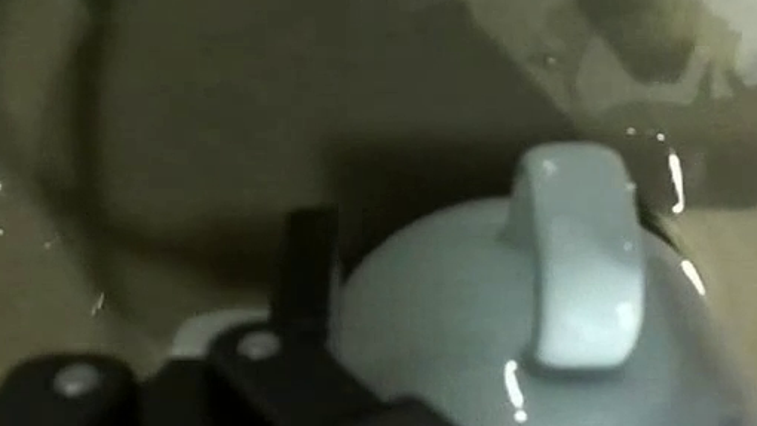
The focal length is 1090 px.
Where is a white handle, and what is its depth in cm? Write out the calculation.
Location: (573, 195)
Endpoints: (561, 143), (588, 368)
Apparent span = sqrt((588 - 561)^2 + (368 - 143)^2) = 227 px
Real span: about 3.1 cm
Depth = focal length * real span / apparent span = 1090 * 3.1 / 227 = 14.9 cm
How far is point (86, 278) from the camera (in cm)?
21.2
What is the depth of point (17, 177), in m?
0.20
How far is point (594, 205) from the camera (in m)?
0.14
